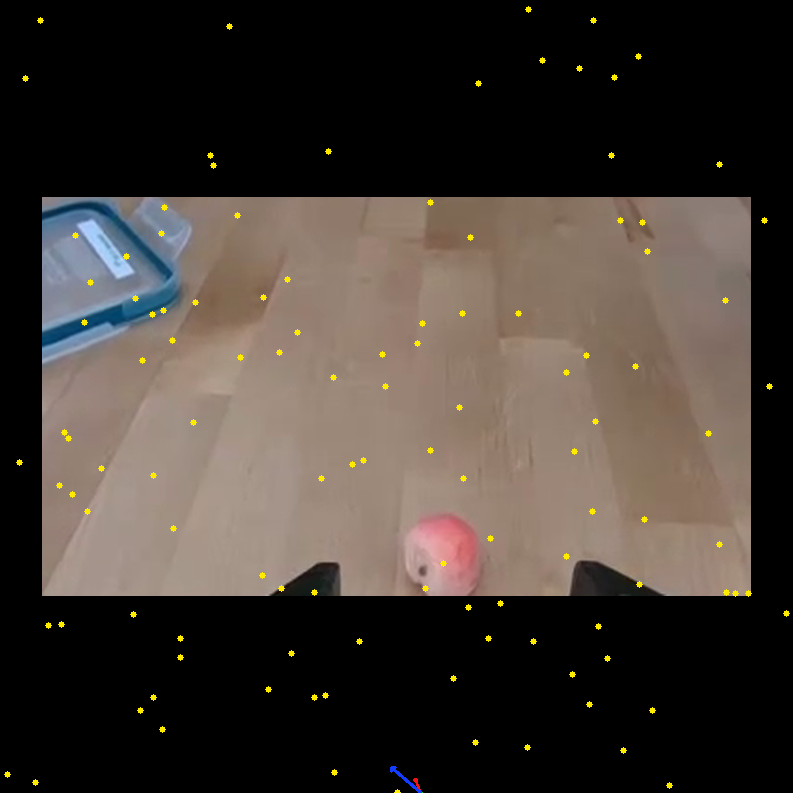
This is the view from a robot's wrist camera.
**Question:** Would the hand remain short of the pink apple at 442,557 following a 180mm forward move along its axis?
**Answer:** Nope.

